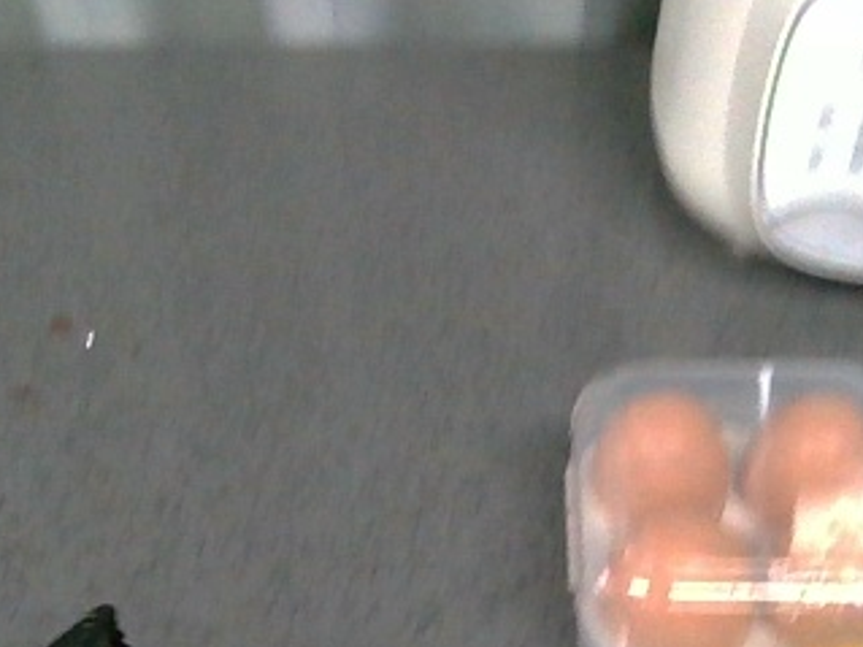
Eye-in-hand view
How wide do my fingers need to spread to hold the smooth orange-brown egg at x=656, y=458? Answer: About 40 millimeters.
